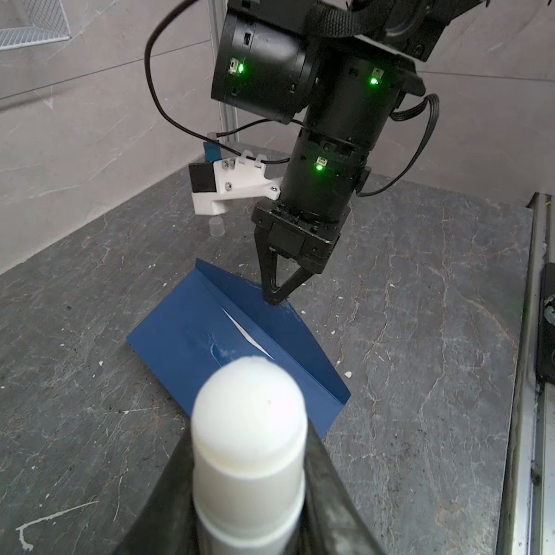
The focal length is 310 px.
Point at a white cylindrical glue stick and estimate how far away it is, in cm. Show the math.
Location: (243, 459)
Edges: (194, 456), (304, 456)
Span in the image = 304 - 194 = 110 px
Physical span ≈ 2.1 cm
Depth = focal length · physical span / span in the image = 310 · 2.1 / 110 = 5.9 cm
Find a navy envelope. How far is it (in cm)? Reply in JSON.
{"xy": [212, 324], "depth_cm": 34.7}
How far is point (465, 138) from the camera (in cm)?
60.6
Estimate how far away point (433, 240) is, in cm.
51.0
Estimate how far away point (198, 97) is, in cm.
80.0
